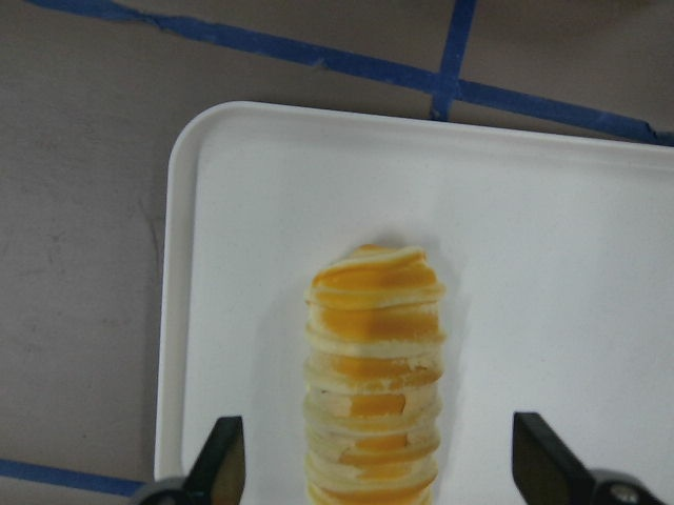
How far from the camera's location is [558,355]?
0.259 meters

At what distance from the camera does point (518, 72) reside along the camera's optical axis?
0.236 metres

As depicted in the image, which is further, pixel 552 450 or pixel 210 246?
pixel 210 246

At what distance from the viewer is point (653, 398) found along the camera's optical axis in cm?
26.4

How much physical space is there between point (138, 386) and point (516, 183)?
0.721 feet

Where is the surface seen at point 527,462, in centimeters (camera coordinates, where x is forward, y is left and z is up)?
(13.4, -5.1, -5.9)

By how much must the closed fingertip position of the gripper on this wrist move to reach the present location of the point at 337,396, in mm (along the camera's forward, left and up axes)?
(58, 13, -6)

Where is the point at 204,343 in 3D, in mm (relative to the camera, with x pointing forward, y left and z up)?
(249, 71, -48)

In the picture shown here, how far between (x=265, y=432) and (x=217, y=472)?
0.498 ft

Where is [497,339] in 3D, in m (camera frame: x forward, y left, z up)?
(0.256, -0.081, -0.047)

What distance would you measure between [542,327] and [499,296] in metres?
0.029

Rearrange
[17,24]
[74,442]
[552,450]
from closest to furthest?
[552,450] → [17,24] → [74,442]

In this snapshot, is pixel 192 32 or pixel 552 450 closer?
pixel 552 450

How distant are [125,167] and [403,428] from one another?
17.9 centimetres

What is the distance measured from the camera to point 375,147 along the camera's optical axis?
0.779ft

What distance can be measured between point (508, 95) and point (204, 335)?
193 millimetres

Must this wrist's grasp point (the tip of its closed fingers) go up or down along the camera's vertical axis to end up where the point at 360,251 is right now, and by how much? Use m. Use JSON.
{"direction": "up", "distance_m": 0.059}

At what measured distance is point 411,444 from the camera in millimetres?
221

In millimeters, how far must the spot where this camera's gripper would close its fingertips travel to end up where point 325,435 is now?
69

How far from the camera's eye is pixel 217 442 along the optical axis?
0.424 ft

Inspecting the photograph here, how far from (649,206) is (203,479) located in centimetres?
24.3

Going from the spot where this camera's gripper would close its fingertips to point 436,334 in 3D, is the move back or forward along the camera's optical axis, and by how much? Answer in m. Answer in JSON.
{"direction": "forward", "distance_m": 0.063}

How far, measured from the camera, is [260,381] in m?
0.254

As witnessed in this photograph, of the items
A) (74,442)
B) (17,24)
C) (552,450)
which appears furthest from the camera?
(74,442)

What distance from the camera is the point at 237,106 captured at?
0.733 ft

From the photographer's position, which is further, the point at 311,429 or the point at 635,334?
the point at 635,334

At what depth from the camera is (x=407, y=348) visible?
0.213 m
